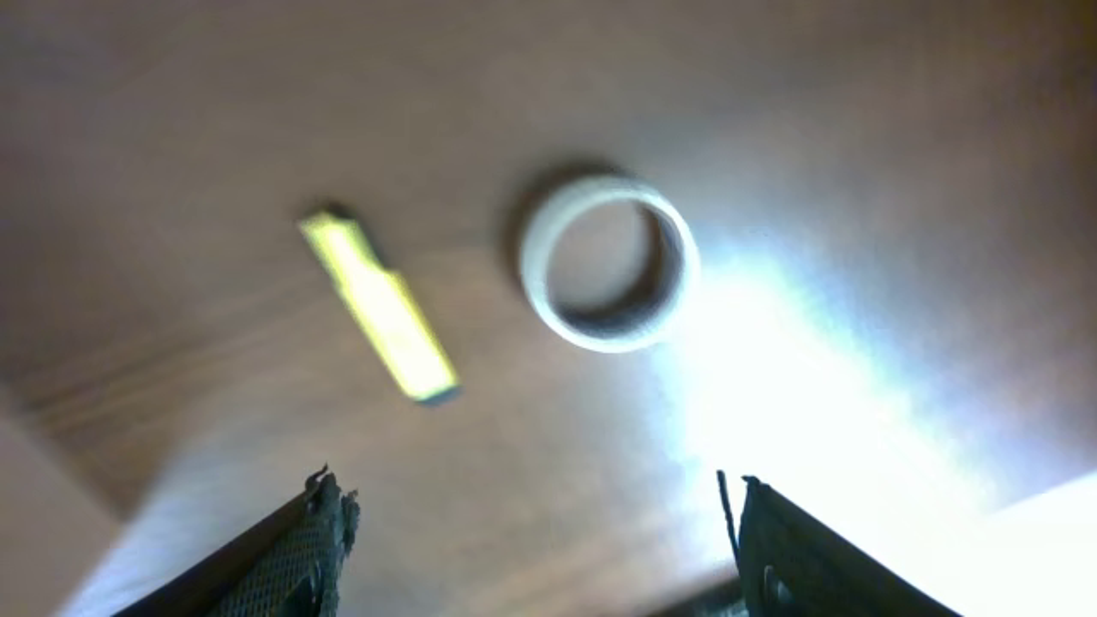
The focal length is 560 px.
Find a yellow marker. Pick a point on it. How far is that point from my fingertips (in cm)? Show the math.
Where the fingertips would meet: at (542, 511), depth ≈ 9.5 cm
Yellow marker: at (374, 293), depth ≈ 29.2 cm
Forward = object depth - fingertip depth = 29.2 - 9.5 = 19.7 cm
Right of the fingertips ≈ -8.8 cm
Down from the fingertips ≈ -4.2 cm
Distance = sqrt(forward^2 + right^2 + down^2) = sqrt(19.7^2 + (-8.8)^2 + (-4.2)^2) = 22.0 cm
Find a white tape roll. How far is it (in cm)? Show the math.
Pixel: (626, 331)
Opposite edges: (559, 333), (654, 190)
Span in the image = sqrt((654 - 559)^2 + (333 - 190)^2) = 172 px
Real span ≈ 9.1 cm
Distance = focal length * real span / span in the image = 560 * 9.1 / 172 = 29.6 cm
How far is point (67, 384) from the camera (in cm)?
30.0
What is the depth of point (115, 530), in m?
0.33
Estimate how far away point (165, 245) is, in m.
0.28
